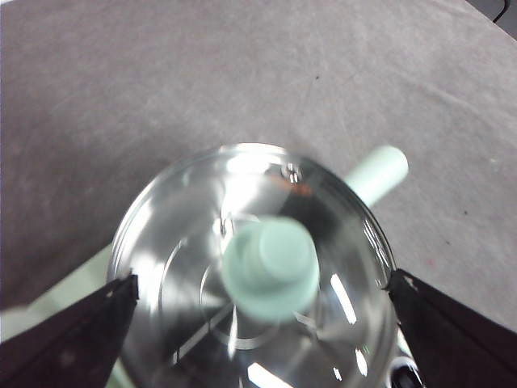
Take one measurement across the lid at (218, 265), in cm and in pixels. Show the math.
Physical size: about 15.6 cm
Opposite edges: (111, 265), (393, 265)
Apparent size = 393 - 111 = 282 px
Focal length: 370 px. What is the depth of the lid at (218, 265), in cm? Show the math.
Depth = focal length * physical size / apparent size = 370 * 15.6 / 282 = 20.5 cm
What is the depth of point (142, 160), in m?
0.367
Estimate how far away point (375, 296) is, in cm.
21.4
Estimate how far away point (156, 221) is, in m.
0.204
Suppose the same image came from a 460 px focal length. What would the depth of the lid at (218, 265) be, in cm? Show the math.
Depth = focal length * physical size / apparent size = 460 * 15.6 / 282 = 25.4 cm
